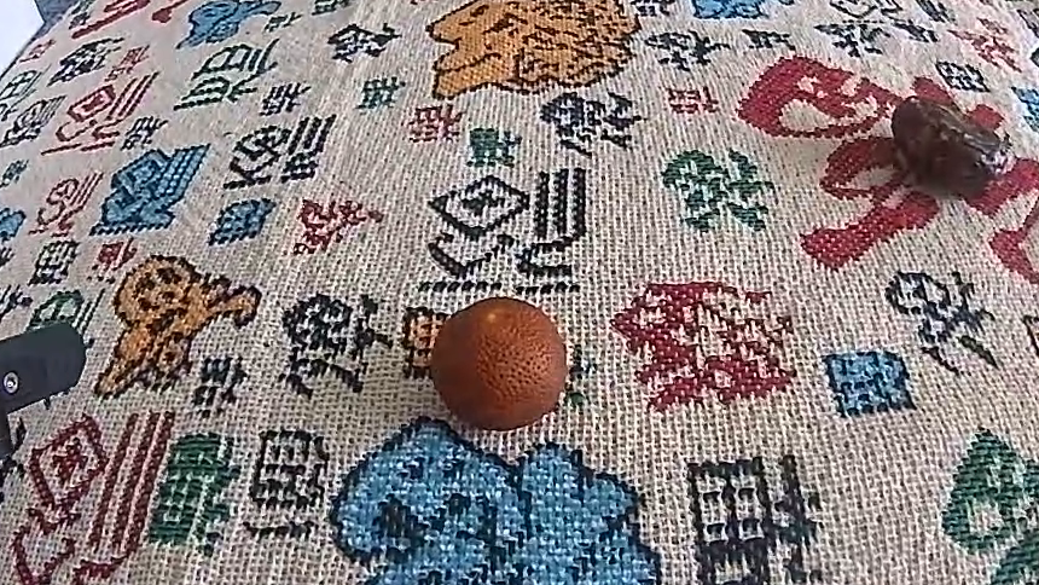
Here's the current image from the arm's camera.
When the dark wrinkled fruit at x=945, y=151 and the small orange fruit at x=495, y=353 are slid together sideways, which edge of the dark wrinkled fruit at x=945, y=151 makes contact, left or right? Left
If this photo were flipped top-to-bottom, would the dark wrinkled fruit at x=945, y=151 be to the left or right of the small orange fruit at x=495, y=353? Right
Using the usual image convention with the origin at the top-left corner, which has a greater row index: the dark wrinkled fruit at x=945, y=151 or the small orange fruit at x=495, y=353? The small orange fruit
